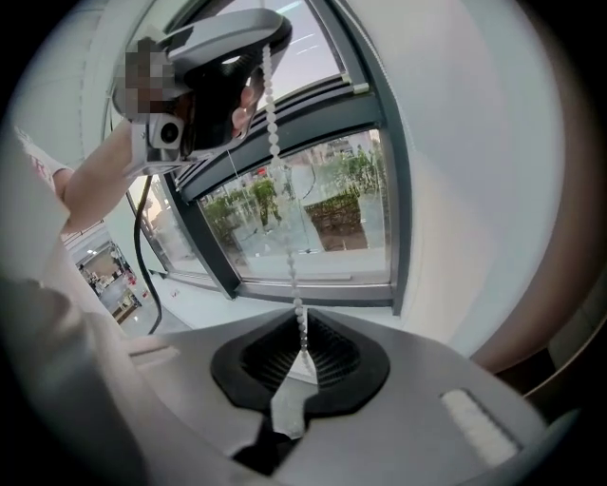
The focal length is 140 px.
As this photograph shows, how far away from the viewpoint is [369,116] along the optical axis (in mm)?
240

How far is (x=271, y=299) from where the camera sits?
0.741 meters

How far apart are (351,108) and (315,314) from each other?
1.303 feet

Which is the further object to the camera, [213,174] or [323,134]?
[213,174]

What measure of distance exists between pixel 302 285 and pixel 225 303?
0.533m

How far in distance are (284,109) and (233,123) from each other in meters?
0.291

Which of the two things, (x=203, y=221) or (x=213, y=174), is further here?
(x=203, y=221)

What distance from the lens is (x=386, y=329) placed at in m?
0.068

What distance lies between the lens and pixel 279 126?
31.1 centimetres

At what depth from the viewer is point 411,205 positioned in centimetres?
28.8

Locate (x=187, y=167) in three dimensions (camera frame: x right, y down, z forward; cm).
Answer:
(-49.7, -31.5, 47.3)

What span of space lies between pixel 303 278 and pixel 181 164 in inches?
28.39

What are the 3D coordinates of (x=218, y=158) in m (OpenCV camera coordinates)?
(-0.293, -0.288, 0.409)

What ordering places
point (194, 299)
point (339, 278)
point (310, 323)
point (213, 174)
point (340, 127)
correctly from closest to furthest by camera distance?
point (310, 323) < point (340, 127) < point (213, 174) < point (339, 278) < point (194, 299)

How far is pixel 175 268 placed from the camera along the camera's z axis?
159.4 cm

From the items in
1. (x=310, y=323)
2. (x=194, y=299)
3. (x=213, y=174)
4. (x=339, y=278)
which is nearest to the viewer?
(x=310, y=323)

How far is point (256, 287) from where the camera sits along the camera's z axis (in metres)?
0.814

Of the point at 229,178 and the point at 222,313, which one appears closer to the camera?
the point at 229,178

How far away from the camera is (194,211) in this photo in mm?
643

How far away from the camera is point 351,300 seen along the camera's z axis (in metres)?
0.554

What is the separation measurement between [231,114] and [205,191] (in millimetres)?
591

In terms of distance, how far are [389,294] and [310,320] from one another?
21.52 inches

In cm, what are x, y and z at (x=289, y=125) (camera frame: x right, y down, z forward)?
(-3.9, -30.1, 30.3)
